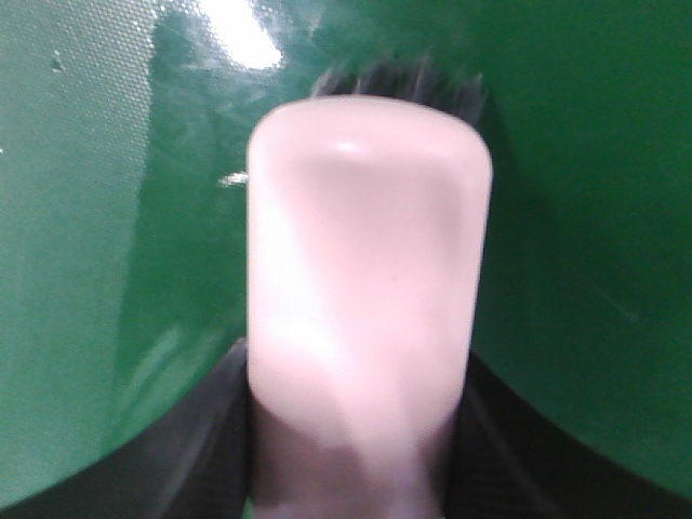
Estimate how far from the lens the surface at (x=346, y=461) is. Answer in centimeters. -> about 9.8 centimeters
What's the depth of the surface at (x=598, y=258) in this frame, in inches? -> about 5.7 inches
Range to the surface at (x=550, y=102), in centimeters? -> about 13.3 centimeters
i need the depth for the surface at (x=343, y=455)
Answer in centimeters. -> about 9.8 centimeters
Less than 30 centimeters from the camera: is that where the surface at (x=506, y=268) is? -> yep
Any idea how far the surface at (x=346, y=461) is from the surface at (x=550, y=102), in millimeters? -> about 96 millimeters
